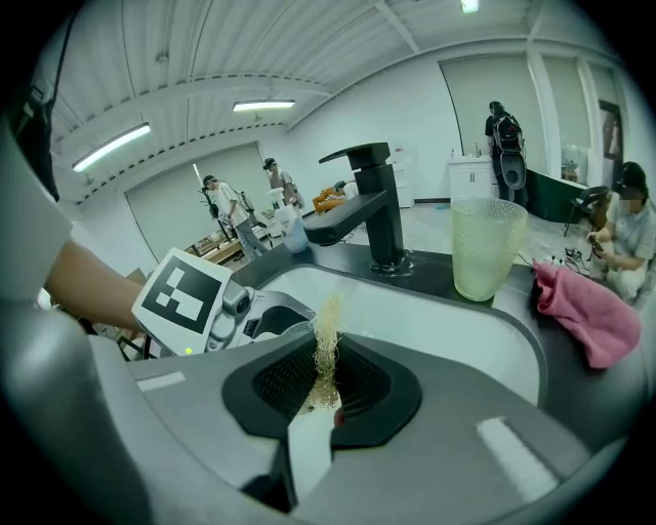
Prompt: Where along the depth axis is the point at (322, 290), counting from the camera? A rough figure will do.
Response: 28 cm

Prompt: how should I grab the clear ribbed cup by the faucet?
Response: gently around the sides, keep it upright

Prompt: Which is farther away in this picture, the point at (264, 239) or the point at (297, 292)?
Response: the point at (264, 239)

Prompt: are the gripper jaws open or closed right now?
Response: looks closed, on a pale stringy thing

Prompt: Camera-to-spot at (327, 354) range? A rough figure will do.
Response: 9 cm

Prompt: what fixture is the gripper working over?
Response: a sink with a black faucet

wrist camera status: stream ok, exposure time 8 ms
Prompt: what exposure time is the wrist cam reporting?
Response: The wrist camera is reporting an exposure time of 8 ms.

